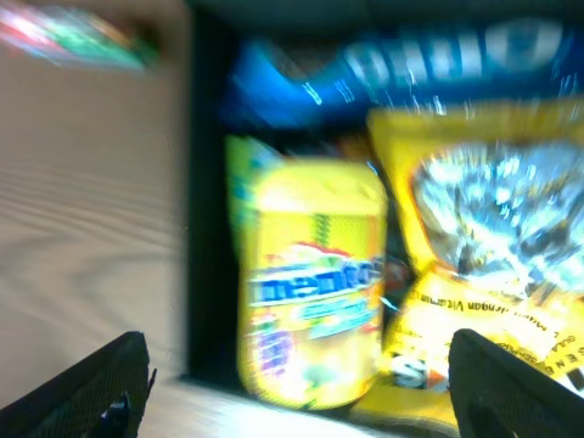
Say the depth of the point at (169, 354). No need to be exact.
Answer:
29 cm
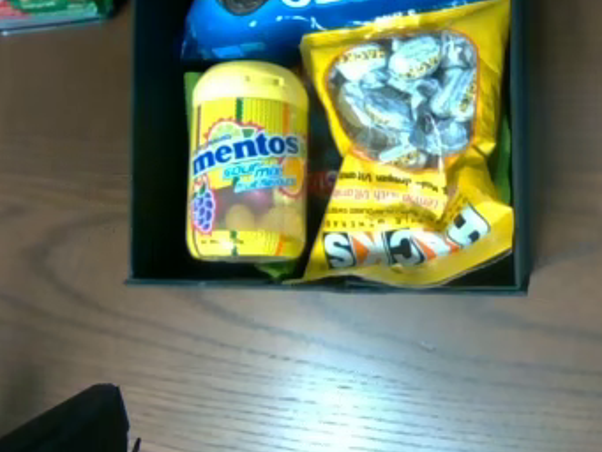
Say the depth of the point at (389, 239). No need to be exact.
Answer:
27 cm
